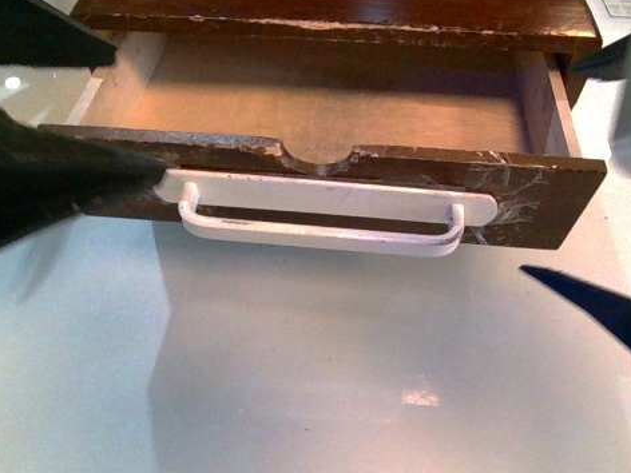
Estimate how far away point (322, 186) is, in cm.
31.4
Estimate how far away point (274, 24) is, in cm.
35.2
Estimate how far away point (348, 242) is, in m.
0.32
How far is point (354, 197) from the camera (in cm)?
31.4
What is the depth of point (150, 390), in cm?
40.5
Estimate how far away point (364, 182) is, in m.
0.31
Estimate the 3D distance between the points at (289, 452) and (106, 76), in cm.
28.9
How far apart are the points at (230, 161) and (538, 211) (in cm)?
19.0
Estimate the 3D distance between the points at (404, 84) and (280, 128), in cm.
11.0
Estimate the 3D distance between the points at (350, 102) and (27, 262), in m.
0.33
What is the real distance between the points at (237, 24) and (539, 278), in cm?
25.1
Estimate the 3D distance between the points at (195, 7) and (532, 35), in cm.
22.6
